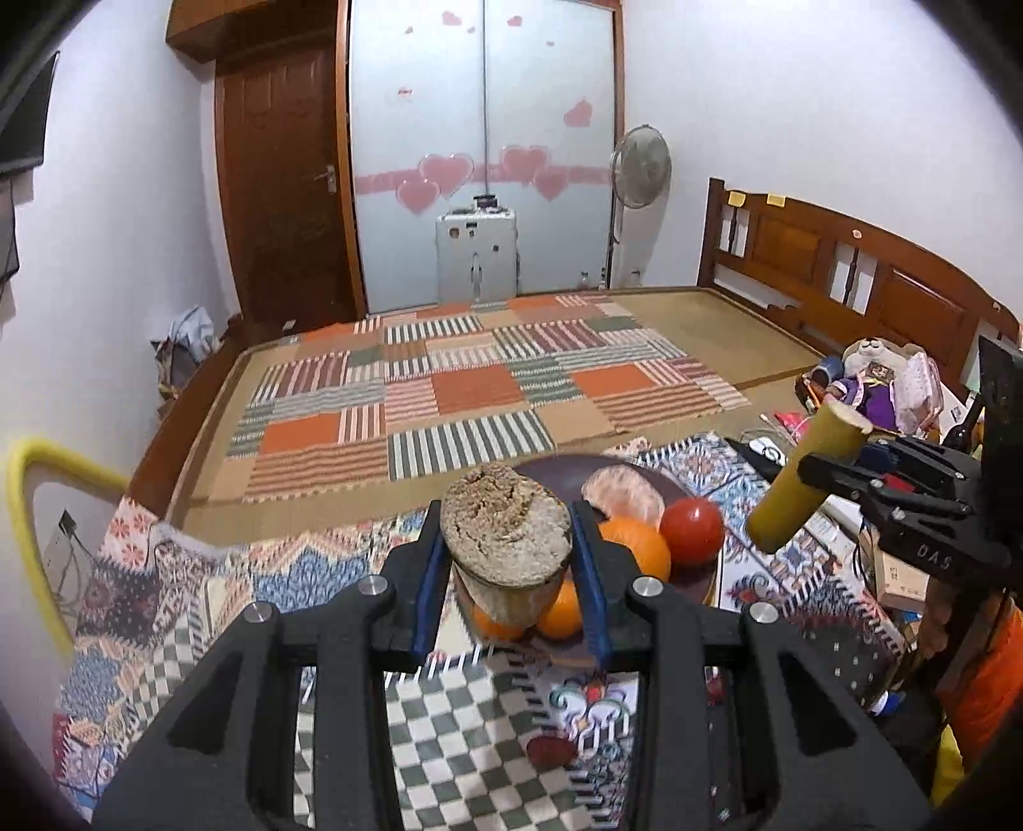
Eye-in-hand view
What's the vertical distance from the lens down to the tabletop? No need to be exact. It's 25 centimeters up.
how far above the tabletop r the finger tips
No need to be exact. The drop is 15 centimeters.
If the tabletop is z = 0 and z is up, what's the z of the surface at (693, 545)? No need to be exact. Its height is 5 centimeters.
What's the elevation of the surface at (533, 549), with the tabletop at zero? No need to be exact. It's 17 centimeters up.
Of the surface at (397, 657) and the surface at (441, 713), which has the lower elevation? It's the surface at (441, 713).
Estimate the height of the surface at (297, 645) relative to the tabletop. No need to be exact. It's 18 centimeters up.
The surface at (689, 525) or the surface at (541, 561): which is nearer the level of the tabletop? The surface at (689, 525) is lower.
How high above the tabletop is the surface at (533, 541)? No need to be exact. Its height is 17 centimeters.
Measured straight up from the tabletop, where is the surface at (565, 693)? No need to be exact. It's 0 centimeters up.
